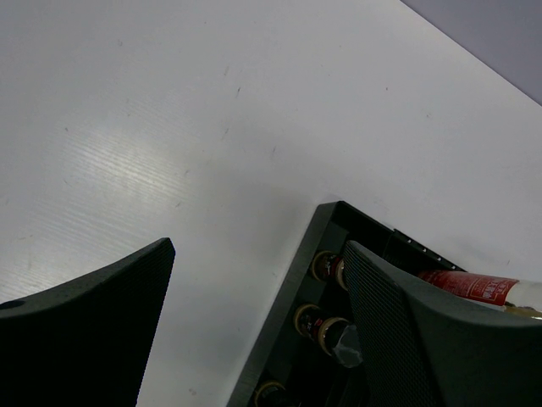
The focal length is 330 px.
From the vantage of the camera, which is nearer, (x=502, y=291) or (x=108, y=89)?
(x=502, y=291)

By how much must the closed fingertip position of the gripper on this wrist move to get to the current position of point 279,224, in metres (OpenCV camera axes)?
(0.019, 0.006, 0.265)

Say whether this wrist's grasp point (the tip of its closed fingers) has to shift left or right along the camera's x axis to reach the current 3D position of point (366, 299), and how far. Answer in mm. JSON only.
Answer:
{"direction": "right", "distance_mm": 40}

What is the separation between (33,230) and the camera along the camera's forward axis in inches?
13.07

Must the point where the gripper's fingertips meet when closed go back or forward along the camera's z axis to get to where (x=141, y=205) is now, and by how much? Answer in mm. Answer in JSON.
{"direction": "forward", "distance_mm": 216}

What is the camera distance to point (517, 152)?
1.824 feet

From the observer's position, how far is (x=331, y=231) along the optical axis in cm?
42.9

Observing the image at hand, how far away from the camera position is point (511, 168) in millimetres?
550

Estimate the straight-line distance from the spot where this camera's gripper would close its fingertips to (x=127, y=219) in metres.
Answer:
0.26

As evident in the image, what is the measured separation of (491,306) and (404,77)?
33.5cm

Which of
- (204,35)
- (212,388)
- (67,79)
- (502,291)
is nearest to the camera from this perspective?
(502,291)

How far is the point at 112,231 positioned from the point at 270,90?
0.25 m

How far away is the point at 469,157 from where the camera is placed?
52.2cm

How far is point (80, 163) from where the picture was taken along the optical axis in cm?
35.0

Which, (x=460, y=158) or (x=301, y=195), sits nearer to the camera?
(x=301, y=195)

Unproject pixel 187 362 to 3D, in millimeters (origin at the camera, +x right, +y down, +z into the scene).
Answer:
(-92, 176, 369)

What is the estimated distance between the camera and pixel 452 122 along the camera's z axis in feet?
1.69

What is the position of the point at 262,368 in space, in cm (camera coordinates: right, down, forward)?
(-0.8, 17.3, 35.1)

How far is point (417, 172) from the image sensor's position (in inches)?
19.20

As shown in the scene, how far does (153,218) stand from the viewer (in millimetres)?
368

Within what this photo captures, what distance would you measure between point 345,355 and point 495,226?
1.252ft

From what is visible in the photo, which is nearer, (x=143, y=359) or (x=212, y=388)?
(x=143, y=359)

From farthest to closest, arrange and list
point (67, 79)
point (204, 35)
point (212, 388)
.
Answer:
point (204, 35) > point (212, 388) > point (67, 79)

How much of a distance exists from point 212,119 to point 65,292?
33.6 centimetres

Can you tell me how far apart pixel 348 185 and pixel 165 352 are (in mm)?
304

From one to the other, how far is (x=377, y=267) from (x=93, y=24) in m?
0.41

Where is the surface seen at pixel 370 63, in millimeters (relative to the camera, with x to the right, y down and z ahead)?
(145, -205, 474)
